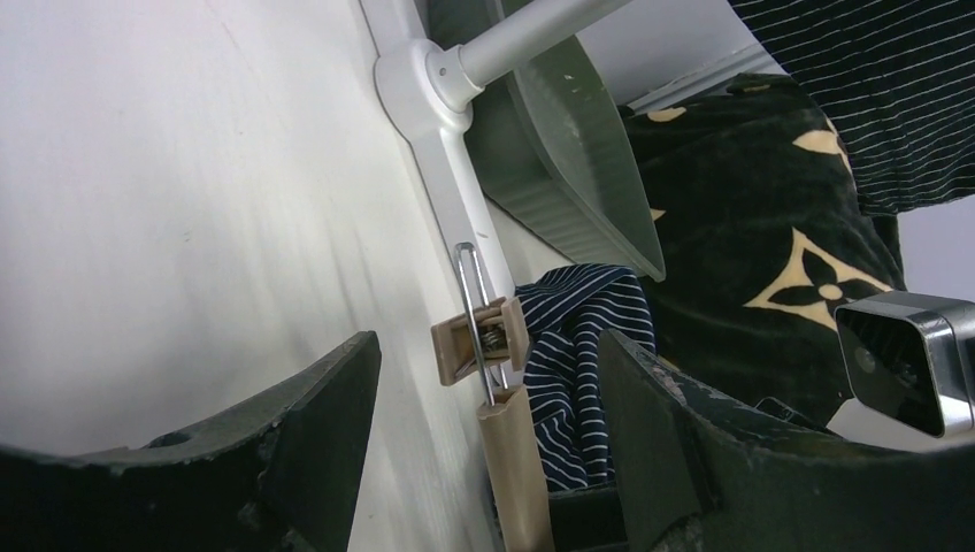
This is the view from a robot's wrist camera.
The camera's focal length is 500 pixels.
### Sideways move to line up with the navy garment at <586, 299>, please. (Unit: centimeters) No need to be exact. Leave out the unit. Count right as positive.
6

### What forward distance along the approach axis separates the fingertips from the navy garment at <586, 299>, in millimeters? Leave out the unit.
92

